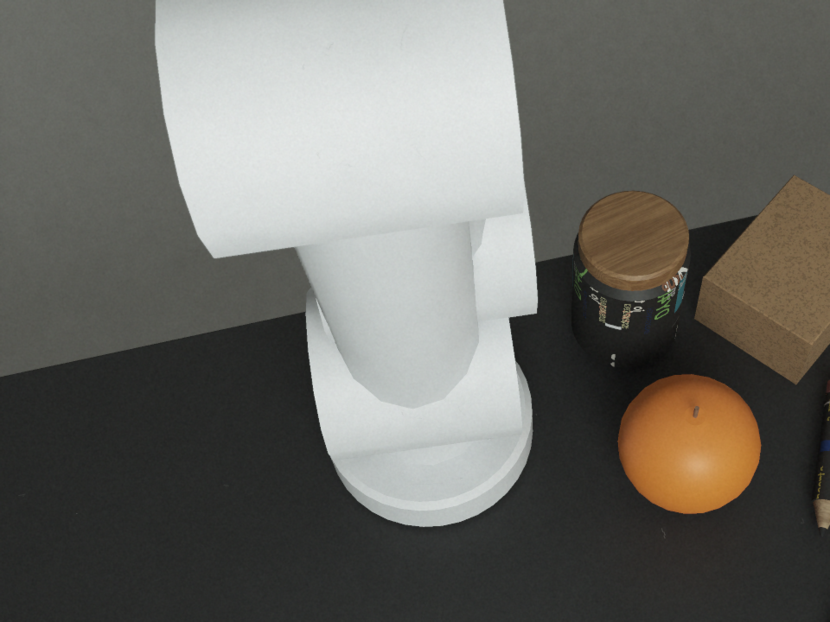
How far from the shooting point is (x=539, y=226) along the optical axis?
66.62 inches

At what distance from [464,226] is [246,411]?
1.087 ft

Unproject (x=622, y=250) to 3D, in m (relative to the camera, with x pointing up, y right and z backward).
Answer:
(0.034, 0.119, -0.668)

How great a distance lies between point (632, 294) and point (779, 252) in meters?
0.115

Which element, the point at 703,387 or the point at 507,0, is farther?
the point at 507,0

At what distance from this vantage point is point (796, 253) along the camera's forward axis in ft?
2.360

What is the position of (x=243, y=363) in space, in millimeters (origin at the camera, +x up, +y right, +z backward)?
(-35, -115, -781)

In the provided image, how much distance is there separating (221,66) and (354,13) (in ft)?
0.143

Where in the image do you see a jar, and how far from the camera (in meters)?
[628, 278], 0.659 meters

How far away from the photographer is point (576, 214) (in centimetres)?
169.6

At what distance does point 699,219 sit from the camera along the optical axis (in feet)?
5.479

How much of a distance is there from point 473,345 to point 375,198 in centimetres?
23.5

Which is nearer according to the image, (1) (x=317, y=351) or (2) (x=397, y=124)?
(2) (x=397, y=124)

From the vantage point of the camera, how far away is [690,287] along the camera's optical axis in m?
0.776

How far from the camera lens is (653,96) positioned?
179.4 cm

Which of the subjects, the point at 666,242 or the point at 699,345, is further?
the point at 699,345

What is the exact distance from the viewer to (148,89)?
6.259ft

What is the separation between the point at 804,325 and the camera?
0.694 metres
